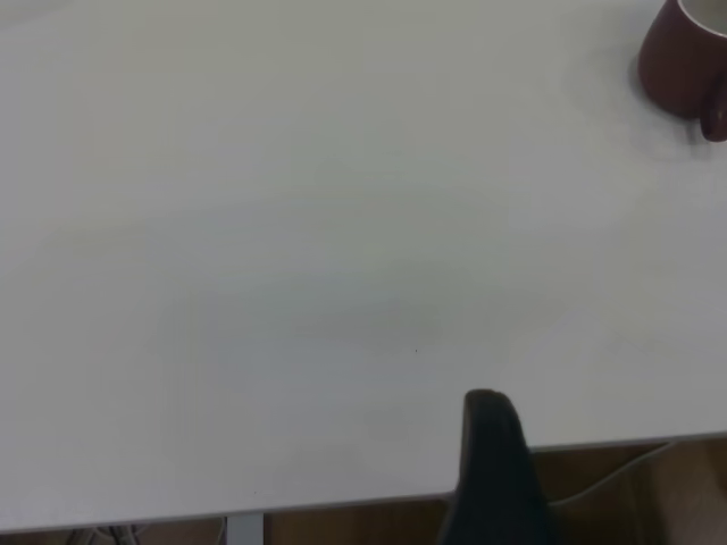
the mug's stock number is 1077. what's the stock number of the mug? the mug's stock number is 1077.
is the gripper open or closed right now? i can't tell, since only one dark finger-like piece shows at the bottom edge.
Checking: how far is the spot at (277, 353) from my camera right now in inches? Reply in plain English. It's 18.3 in away.
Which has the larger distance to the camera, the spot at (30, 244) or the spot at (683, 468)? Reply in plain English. The farther one is the spot at (683, 468).
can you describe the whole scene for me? a mostly bare white tabletop is seen from above, with part of a dark red mug at the top right corner. a dark finger-like piece pokes in from the bottom edge. past the table's edge there's a brown floor with some cables on it.
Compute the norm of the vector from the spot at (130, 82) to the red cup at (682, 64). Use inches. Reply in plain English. It comes to 16.4 in.
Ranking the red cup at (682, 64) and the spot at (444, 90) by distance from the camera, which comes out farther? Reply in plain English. Probably the spot at (444, 90).
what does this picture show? it shows a nearly empty white table from above, with a dark maroon mug in the corner and a dark finger-like piece reaching in from the bottom.
